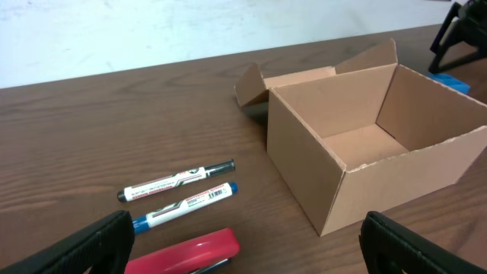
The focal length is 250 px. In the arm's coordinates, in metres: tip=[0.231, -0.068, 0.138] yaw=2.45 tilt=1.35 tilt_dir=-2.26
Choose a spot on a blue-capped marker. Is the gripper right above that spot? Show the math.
Blue-capped marker: at (210, 196)
Where the gripper would land: below the image
Offset right in the image ≈ -0.039 m
Offset up in the image ≈ 0.118 m
Image right, in the arm's axes = (cos(yaw), sin(yaw)) = (cos(2.45), sin(2.45)) = (-0.770, 0.638)
Image up, in the arm's axes = (-sin(yaw), cos(yaw)) = (-0.638, -0.770)
Move = offset right · image right + offset up · image up = -0.039 · (-0.770, 0.638) + 0.118 · (-0.638, -0.770) = (-0.045, -0.116) m
New position = tip + move = (0.231, -0.068) + (-0.045, -0.116) = (0.186, -0.184) m
Distance to move = √((-0.045)² + (-0.116)²) = 0.124 m
Lined up (within 0.02 m)? 0.124 ≥ 0.02, so no
